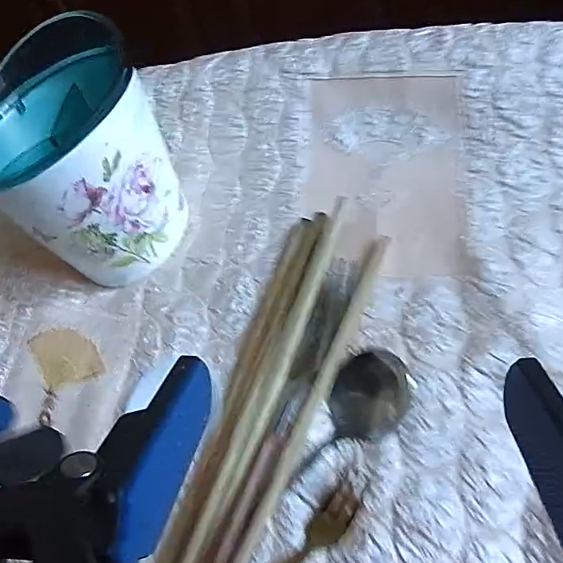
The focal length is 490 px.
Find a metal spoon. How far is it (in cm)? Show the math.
Location: (367, 402)
Edge pixels: (328, 409), (387, 434)
Size in pixels = √((387 - 328)² + (434 - 409)²) = 64 px
Actual size ≈ 2.8 cm
Distance from the camera = focal length × actual size / size in pixels = 490 × 2.8 / 64 = 21.4 cm
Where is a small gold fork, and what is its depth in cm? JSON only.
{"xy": [336, 513], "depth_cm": 18.8}
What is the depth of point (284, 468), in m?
0.203
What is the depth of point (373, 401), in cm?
20.1
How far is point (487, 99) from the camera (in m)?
0.283
